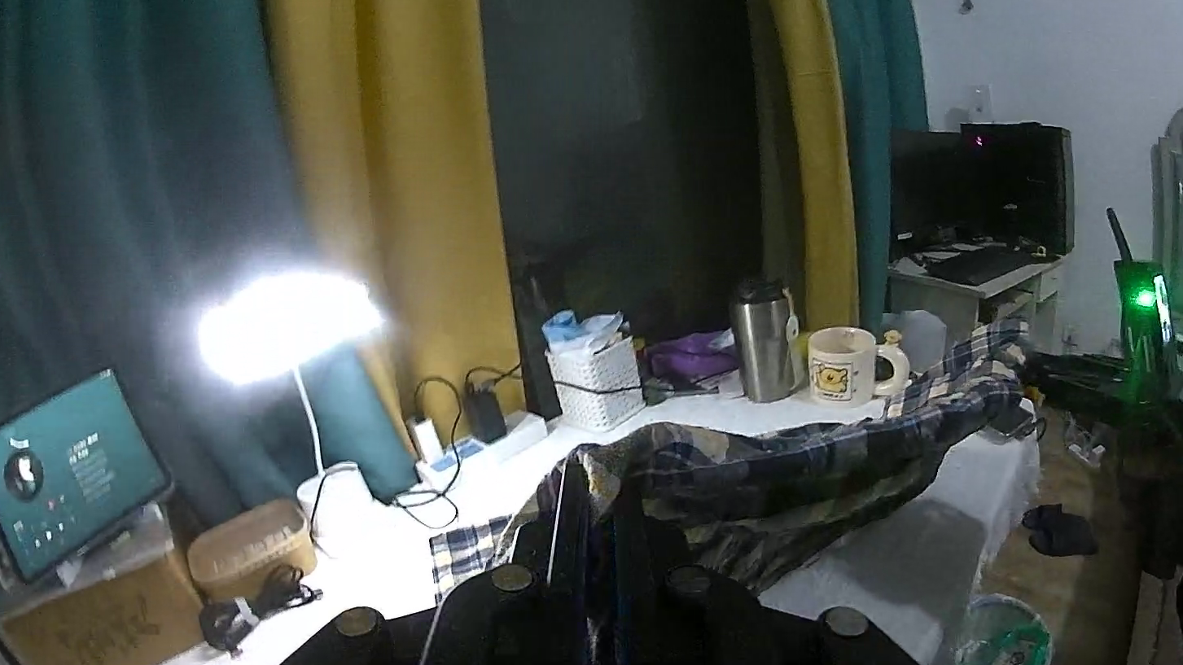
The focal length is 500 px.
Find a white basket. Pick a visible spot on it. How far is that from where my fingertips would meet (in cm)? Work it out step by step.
Where the fingertips would meet: at (600, 481), depth: about 13.1 cm
White basket: at (605, 370), depth: about 66.3 cm
Forward = object depth - fingertip depth = 66.3 - 13.1 = 53.2 cm
Right of the fingertips: about 0.5 cm
Down from the fingertips: about -0.9 cm
Total distance = sqrt(forward^2 + right^2 + down^2) = sqrt(53.2^2 + 0.5^2 + (-0.9)^2) = 53.2 cm
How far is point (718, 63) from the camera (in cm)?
88.2
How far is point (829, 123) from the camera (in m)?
0.79
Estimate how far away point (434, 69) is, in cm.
49.6
